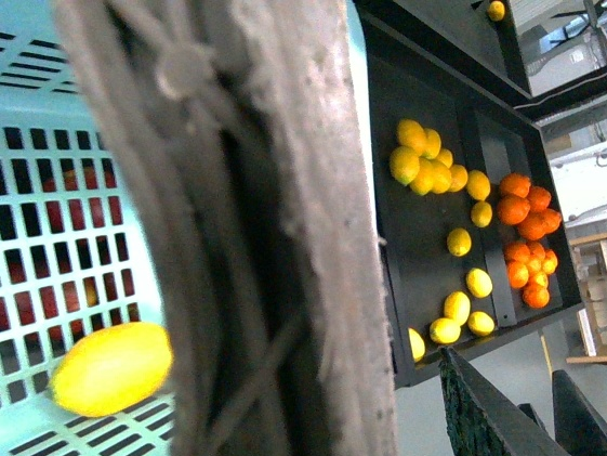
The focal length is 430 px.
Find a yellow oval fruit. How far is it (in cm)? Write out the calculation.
Location: (116, 365)
Opposite edges: (100, 331), (121, 408)
Size in the image = sqrt((121 - 100)^2 + (408 - 331)^2) = 80 px
Actual size ≈ 5.2 cm
Depth = focal length * actual size / size in the image = 430 * 5.2 / 80 = 27.9 cm
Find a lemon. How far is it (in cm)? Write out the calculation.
Location: (458, 238)
Opposite edges: (459, 228), (459, 256)
Size in the image = 256 - 228 = 28 px
Actual size ≈ 6.2 cm
Depth = focal length * actual size / size in the image = 430 * 6.2 / 28 = 95.2 cm
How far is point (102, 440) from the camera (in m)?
0.260
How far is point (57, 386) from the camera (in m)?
0.262
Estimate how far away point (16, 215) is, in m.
0.277
